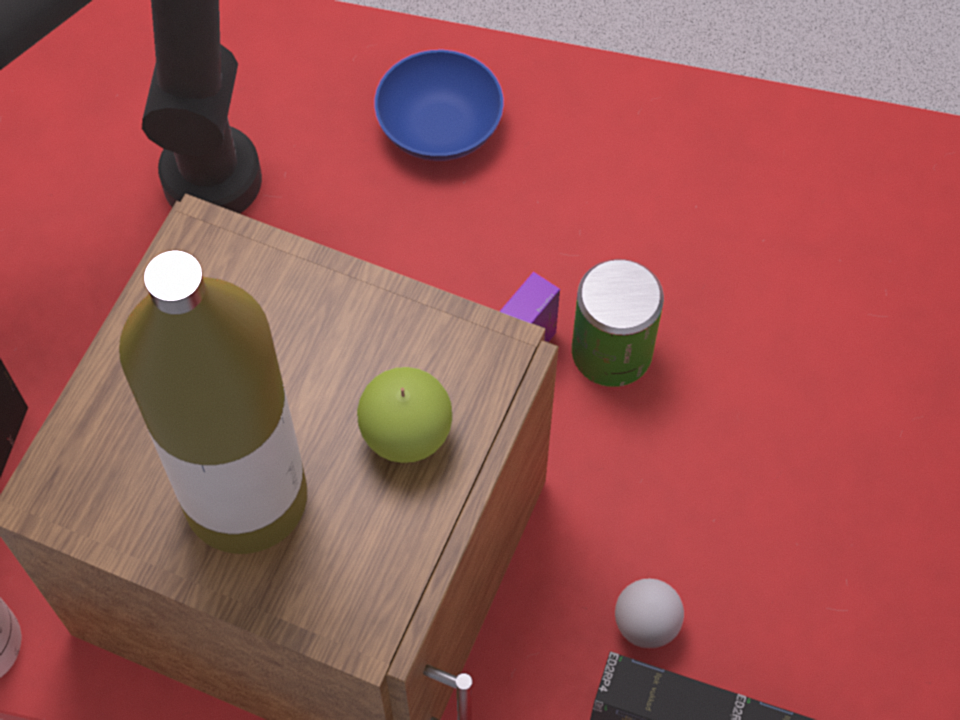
- Is the breadth of the bowl located at (x=439, y=104) smaller than 0.17 feet? (yes/no)
- No
- Which one is more distant from the lens: the can or the bowl located at (x=439, y=104)?
- The bowl
- Is the ball small enough across to fit a 0.1 feet opening? (yes/no)
- No
- What does the can measure across? Use feet.
- About 0.2 feet
- Which of the bottle and the ball is the camera farther from?
- The ball
